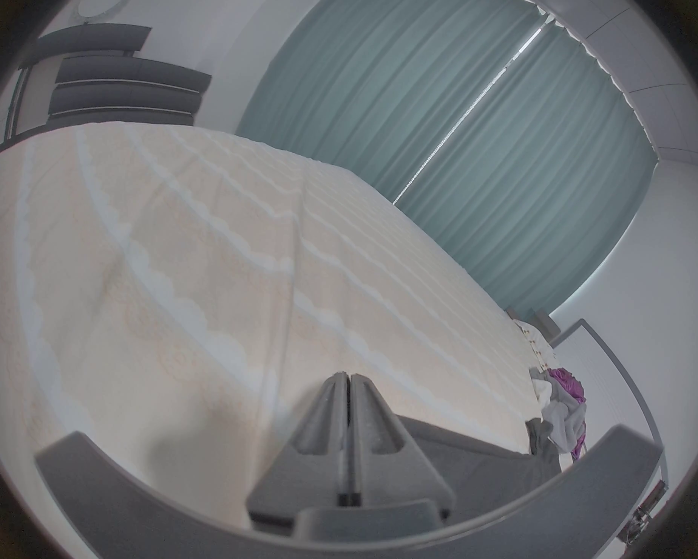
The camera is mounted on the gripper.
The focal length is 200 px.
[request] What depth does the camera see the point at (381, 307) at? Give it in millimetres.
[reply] About 209 mm
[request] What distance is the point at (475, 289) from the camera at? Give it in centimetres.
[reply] About 76.4 cm
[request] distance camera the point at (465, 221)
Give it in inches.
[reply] About 49.6 in
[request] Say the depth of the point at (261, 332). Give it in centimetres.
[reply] About 10.9 cm
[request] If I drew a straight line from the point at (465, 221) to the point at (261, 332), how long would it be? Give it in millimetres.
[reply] About 1531 mm
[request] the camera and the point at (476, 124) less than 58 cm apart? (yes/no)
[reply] No
